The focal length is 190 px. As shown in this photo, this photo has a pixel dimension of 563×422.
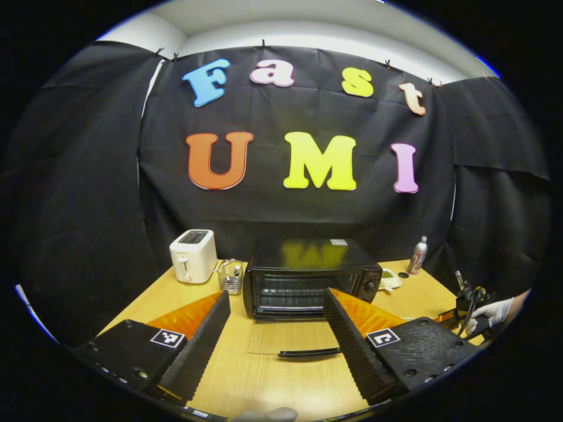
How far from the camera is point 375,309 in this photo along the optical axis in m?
0.099

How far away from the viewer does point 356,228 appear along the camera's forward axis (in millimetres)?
827

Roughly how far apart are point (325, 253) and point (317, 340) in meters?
0.263

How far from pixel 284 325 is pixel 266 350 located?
10.3 cm

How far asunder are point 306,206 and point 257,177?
254 mm

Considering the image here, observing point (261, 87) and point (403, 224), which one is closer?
point (261, 87)

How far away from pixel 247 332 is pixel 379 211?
79.4 cm

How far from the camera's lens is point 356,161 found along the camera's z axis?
2.628 feet

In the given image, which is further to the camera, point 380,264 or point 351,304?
point 380,264

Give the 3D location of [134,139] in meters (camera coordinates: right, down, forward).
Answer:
(-0.669, -0.376, 0.597)

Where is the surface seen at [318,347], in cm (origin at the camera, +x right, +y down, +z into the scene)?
(8.7, 36.4, 32.1)

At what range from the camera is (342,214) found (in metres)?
0.822

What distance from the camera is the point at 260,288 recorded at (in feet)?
1.501

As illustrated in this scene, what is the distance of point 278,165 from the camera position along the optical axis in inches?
31.09

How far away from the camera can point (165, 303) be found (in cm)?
41.9

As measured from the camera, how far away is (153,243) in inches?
30.35

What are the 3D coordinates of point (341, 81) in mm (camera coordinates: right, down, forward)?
(318, -778, 726)

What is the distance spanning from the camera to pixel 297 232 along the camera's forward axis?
0.823m

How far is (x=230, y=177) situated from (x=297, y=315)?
65.5 cm

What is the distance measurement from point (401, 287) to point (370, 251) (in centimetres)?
32.8

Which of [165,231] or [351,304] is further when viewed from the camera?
[165,231]
